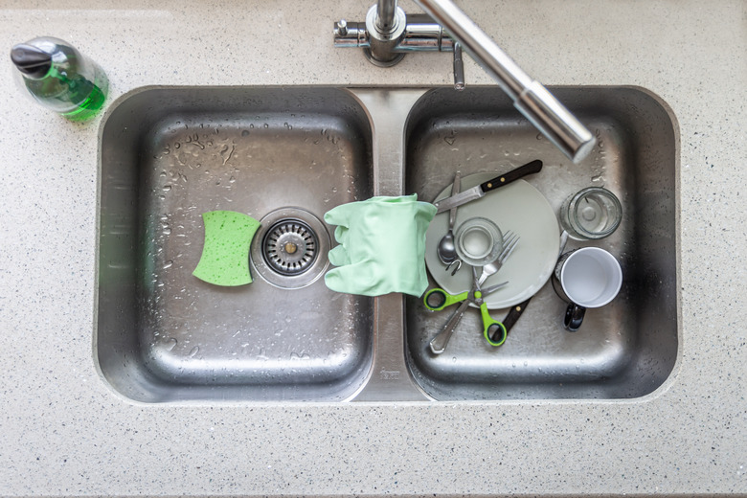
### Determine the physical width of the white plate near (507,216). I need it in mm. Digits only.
194

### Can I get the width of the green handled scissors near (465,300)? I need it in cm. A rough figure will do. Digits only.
11

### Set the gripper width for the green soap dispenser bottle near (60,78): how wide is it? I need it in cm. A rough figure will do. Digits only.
7

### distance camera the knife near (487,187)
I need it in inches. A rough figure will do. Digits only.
33

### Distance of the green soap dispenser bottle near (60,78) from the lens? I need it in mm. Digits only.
696

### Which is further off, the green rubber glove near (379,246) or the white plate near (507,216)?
white plate

